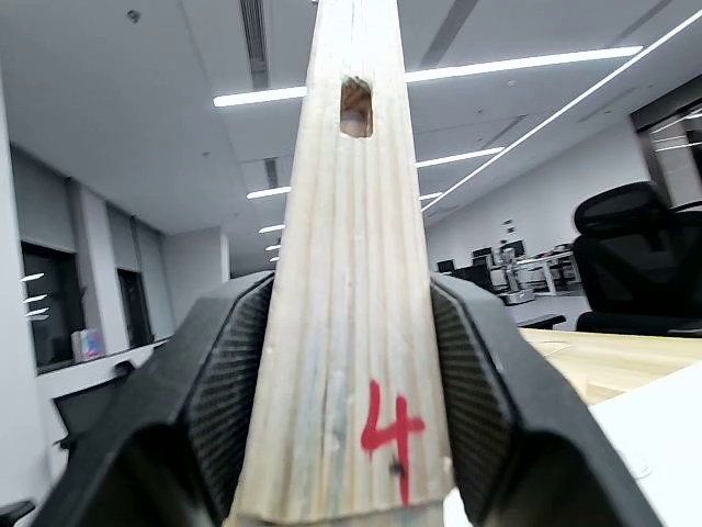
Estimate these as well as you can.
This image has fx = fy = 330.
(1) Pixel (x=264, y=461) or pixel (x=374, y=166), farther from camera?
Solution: pixel (x=374, y=166)
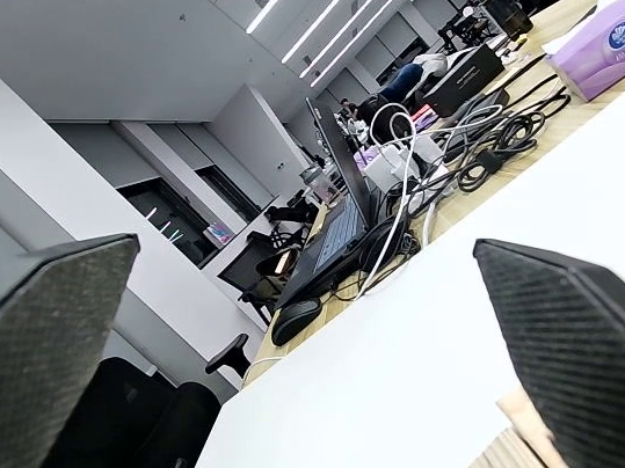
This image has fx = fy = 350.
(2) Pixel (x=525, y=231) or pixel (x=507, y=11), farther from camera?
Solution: pixel (x=507, y=11)
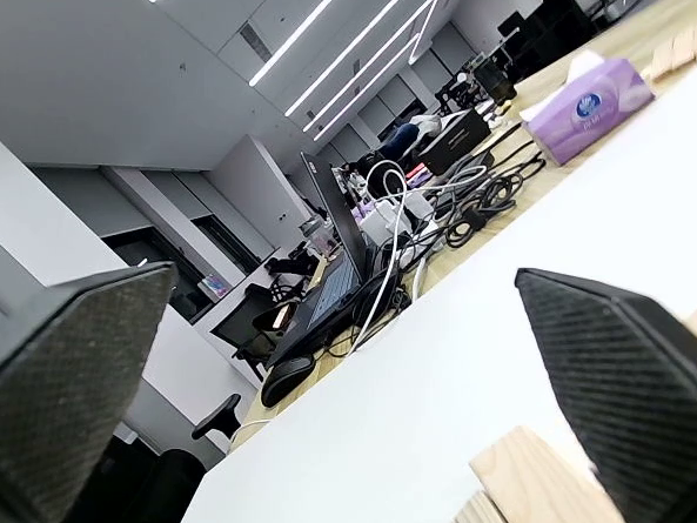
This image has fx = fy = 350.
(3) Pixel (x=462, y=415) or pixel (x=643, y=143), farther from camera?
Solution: pixel (x=643, y=143)
